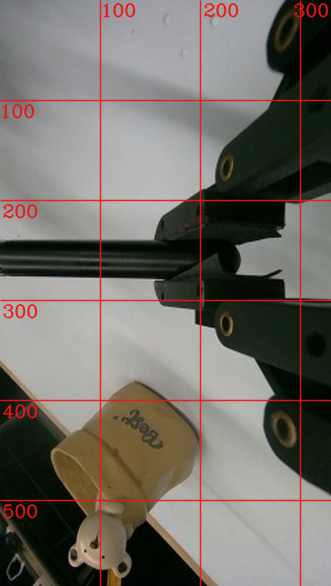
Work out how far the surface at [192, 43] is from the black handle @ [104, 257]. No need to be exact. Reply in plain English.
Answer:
About 10 cm apart.
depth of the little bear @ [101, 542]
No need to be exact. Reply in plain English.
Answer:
The little bear @ [101, 542] sits about 16 cm away.
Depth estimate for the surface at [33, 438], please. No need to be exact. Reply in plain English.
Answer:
It's roughly 156 cm from the lens.
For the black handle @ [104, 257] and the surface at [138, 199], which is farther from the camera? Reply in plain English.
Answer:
The surface at [138, 199] sits farther back.
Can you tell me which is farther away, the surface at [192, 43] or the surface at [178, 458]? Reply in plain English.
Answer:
It's the surface at [178, 458].
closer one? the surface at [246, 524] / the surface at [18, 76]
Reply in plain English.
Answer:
The nearer one is the surface at [18, 76].
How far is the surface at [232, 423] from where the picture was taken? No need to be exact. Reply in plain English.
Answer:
Somewhere near 20 cm.
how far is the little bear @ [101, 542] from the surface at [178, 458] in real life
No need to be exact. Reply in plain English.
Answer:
My estimate is 7 cm.
